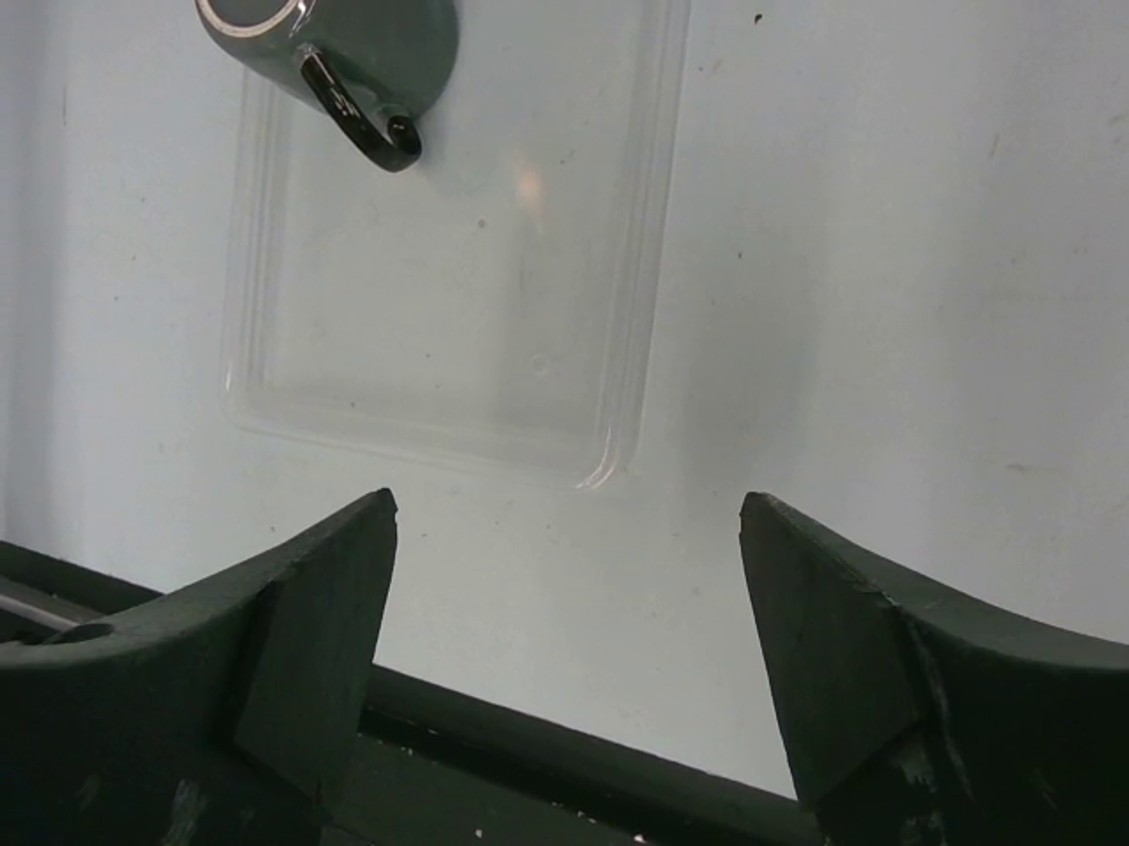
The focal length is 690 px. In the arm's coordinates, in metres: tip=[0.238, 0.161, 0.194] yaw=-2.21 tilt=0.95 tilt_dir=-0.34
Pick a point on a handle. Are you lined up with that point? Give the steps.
Handle: pixel (394, 148)
Spot straight below the gripper: (723, 466)
Error right in the image ≈ -0.146 m
Error up in the image ≈ 0.151 m
Image right, in the arm's axes = (cos(yaw), sin(yaw)) = (cos(-2.21), sin(-2.21)) = (-0.597, -0.803)
Image up, in the arm's axes = (-sin(yaw), cos(yaw)) = (0.803, -0.597)
Move = error right × image right + error up × image up = -0.146 × (-0.597, -0.803) + 0.151 × (0.803, -0.597) = (0.208, 0.027) m
New position = tip + move = (0.238, 0.161) + (0.208, 0.027) = (0.446, 0.188) m
Distance to move = √(0.208² + 0.027²) = 0.210 m
Lined up (within 0.02 m)? 0.210 ≥ 0.02, so no
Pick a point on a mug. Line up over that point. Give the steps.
Mug: pixel (371, 62)
Spot straight below the gripper: (723, 466)
Error right in the image ≈ -0.147 m
Error up in the image ≈ 0.186 m
Image right, in the arm's axes = (cos(yaw), sin(yaw)) = (cos(-2.21), sin(-2.21)) = (-0.597, -0.803)
Image up, in the arm's axes = (-sin(yaw), cos(yaw)) = (0.803, -0.597)
Move = error right × image right + error up × image up = -0.147 × (-0.597, -0.803) + 0.186 × (0.803, -0.597) = (0.237, 0.007) m
New position = tip + move = (0.238, 0.161) + (0.237, 0.007) = (0.475, 0.168) m
Distance to move = √(0.237² + 0.007²) = 0.237 m
Lined up before the move (within 0.02 m)? 0.237 ≥ 0.02, so no
